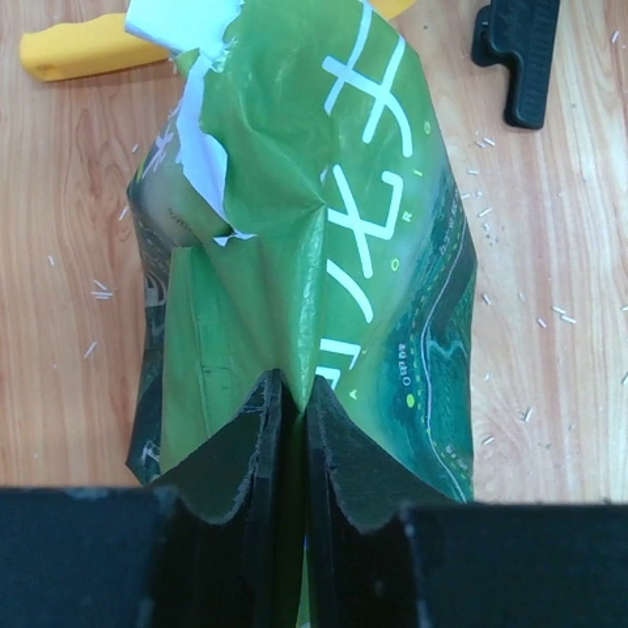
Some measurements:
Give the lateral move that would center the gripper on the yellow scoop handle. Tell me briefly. About 11.8 cm left.
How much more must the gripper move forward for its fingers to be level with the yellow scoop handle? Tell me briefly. That'd be 22.9 cm.
